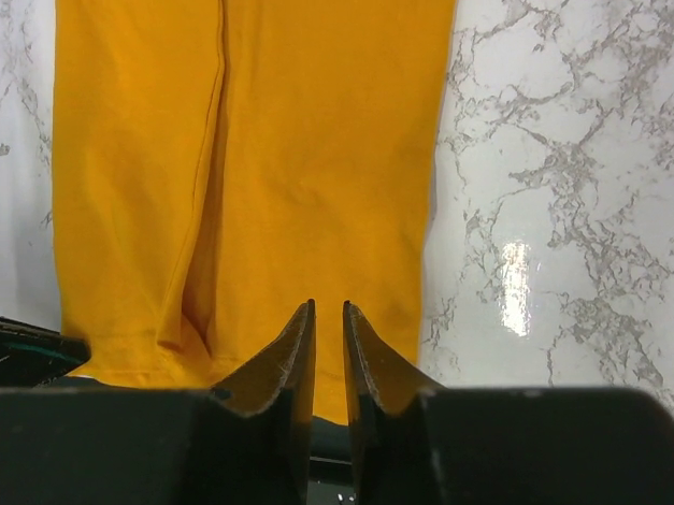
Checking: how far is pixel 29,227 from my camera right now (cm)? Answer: It's 25.7 centimeters away.
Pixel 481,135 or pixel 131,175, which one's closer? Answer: The closer one is pixel 481,135.
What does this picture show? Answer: A robot gripper's dark fingers are over a folded orange-yellow cloth lying on a shiny white surface with grey marble veining.
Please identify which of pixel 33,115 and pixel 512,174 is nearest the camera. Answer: Going with pixel 512,174.
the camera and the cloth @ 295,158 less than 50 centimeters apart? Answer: Yes.
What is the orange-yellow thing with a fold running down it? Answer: It is a piece of cloth.
